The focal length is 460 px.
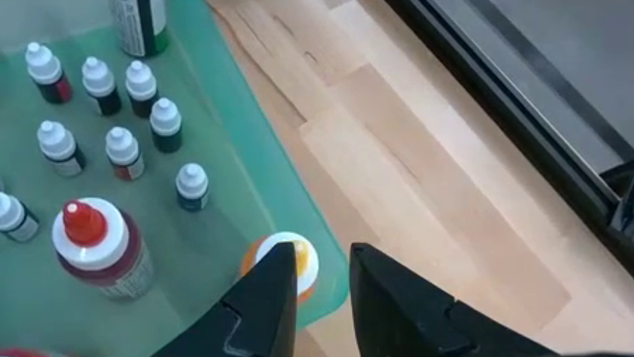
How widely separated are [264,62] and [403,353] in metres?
0.290

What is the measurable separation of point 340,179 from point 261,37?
0.125m

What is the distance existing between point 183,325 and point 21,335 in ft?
0.283

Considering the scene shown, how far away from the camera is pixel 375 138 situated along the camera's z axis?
33.6 cm

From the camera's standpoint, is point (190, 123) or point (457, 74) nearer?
point (190, 123)

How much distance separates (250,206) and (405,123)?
0.439ft

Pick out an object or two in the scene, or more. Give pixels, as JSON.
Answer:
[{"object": "orange-capped bottle", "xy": [302, 257]}]

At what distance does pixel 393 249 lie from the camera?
30.7 cm

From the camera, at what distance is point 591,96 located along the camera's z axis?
1.624 meters

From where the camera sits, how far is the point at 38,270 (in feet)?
0.821

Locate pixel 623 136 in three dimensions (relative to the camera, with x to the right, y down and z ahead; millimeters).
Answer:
(1016, -140, 1586)

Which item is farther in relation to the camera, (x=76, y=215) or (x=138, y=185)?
(x=138, y=185)

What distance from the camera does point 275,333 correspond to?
65mm

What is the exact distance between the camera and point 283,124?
323mm

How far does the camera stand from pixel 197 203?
0.893ft

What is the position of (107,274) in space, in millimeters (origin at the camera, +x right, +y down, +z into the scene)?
(-88, 40, 186)

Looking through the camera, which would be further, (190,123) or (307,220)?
(190,123)

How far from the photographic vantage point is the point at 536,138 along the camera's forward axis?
349 millimetres
